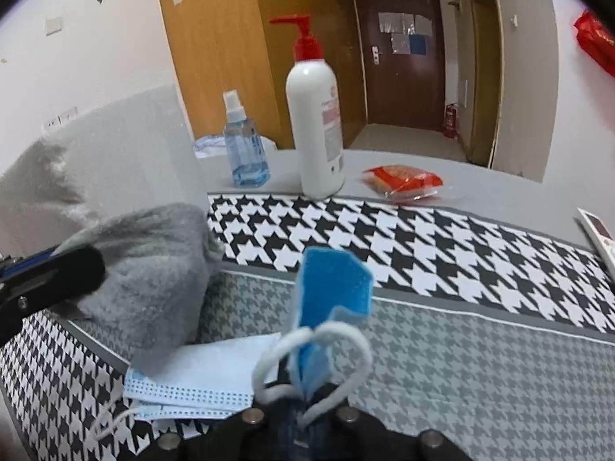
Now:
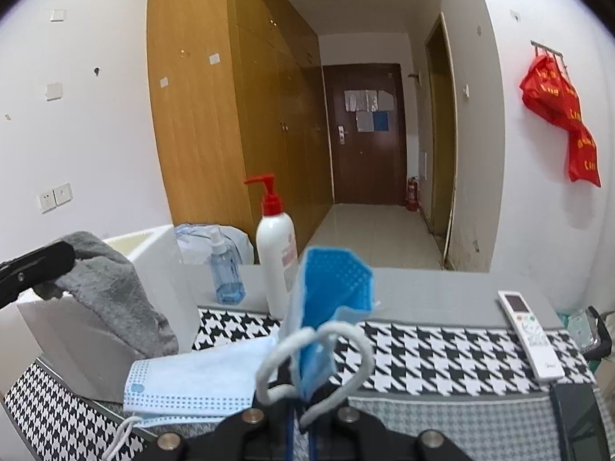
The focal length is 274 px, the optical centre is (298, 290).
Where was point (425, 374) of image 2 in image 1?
[520, 286]
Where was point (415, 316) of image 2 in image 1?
[493, 213]
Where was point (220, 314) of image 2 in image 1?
[236, 198]
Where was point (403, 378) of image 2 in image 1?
[495, 286]
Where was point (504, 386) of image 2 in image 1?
[602, 321]
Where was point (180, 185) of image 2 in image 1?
[200, 97]
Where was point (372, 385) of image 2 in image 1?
[456, 292]
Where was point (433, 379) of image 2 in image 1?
[531, 294]
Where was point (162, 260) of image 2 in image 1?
[151, 113]
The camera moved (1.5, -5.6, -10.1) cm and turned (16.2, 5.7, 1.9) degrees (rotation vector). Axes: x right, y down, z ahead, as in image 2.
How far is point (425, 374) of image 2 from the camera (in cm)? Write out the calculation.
Same point in image 1: (520, 286)
Lens distortion: too large to triangulate
Depth ≈ 27.7 cm
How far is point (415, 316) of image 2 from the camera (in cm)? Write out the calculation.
Same point in image 1: (493, 213)
Lens distortion: too large to triangulate
Depth ≈ 36.6 cm
